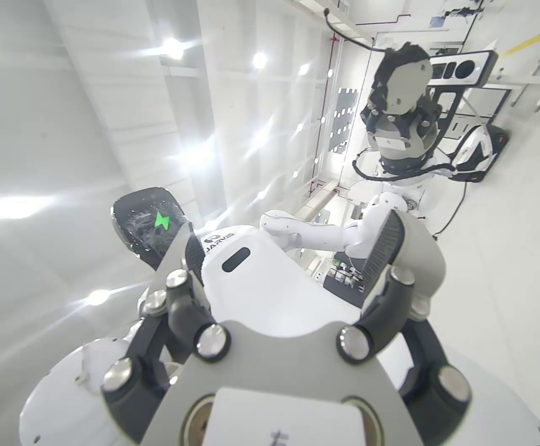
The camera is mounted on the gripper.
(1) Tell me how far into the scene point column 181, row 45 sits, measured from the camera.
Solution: 3834 millimetres.
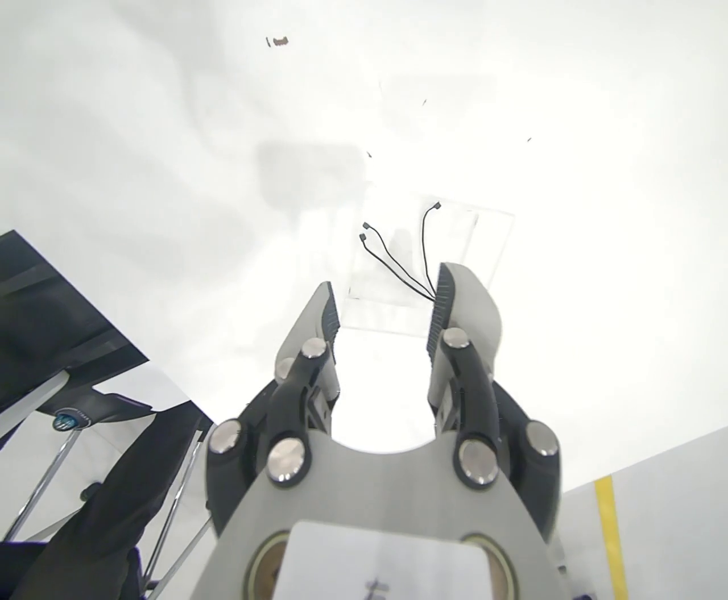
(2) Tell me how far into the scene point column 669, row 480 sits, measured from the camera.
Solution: 1426 millimetres.
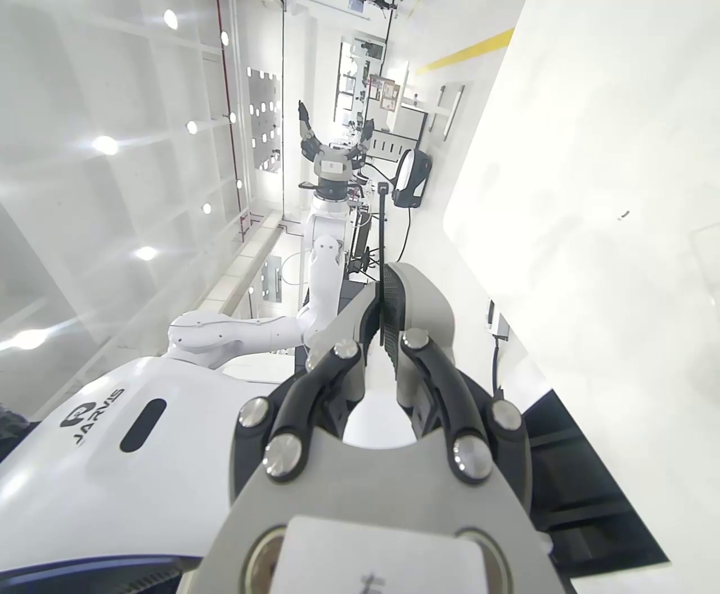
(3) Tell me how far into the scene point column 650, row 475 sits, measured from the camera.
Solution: 220 millimetres.
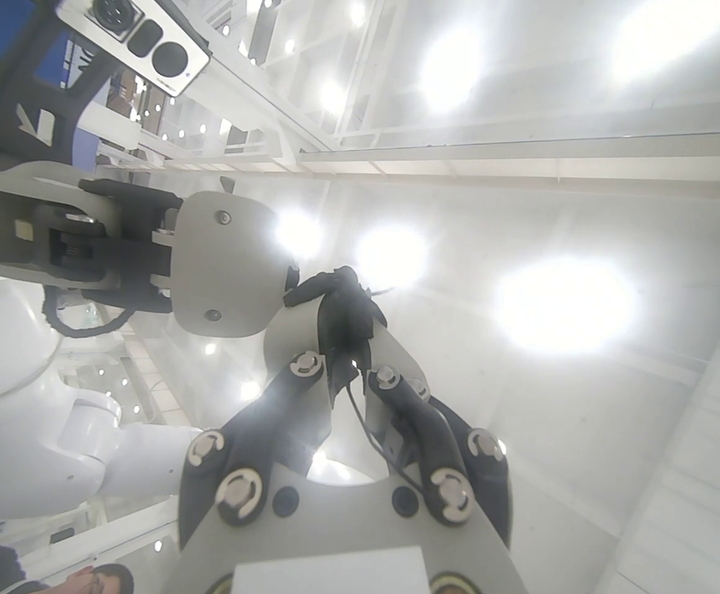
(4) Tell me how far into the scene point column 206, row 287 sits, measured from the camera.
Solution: 102 millimetres.
